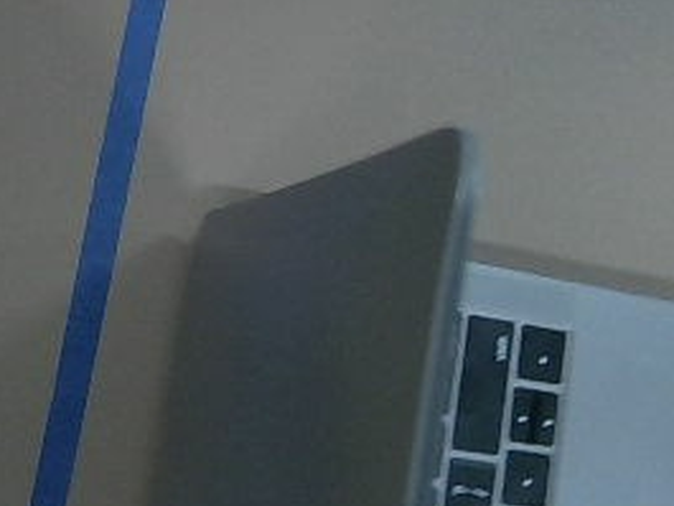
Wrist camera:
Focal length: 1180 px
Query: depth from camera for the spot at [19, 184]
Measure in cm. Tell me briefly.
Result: Maybe 31.3 cm.
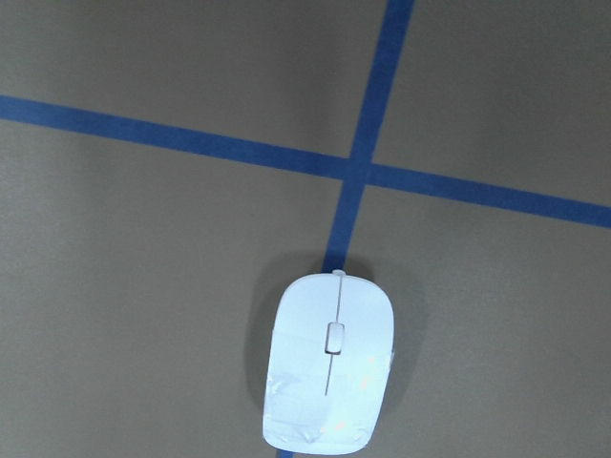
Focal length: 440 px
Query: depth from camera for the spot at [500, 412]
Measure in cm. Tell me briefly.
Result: Maybe 24.5 cm.
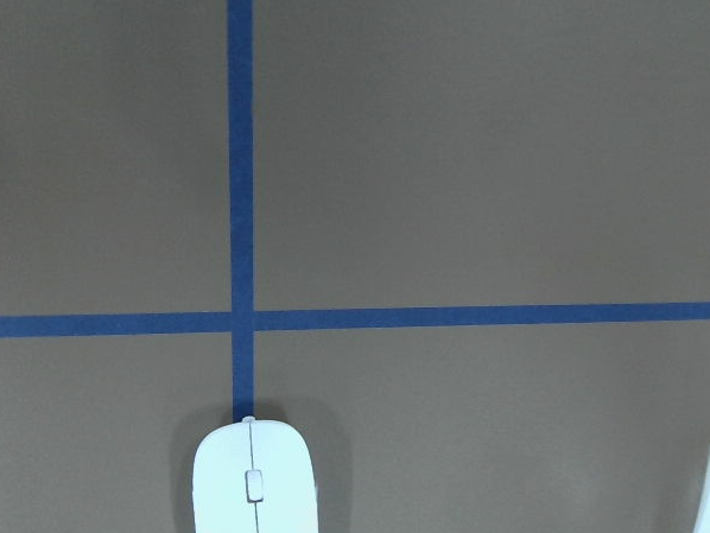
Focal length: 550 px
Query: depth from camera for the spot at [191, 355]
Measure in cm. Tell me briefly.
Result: Maybe 25.3 cm.
